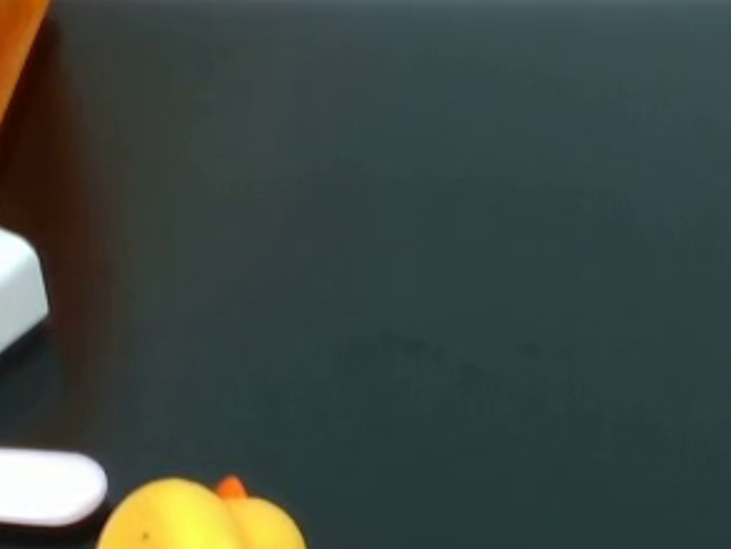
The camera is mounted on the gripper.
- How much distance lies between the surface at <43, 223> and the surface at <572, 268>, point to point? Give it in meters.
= 0.159
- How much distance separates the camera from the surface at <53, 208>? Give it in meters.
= 0.469
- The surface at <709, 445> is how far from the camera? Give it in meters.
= 0.382
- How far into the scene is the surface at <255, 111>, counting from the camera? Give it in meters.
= 0.511
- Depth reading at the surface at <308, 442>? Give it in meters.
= 0.387
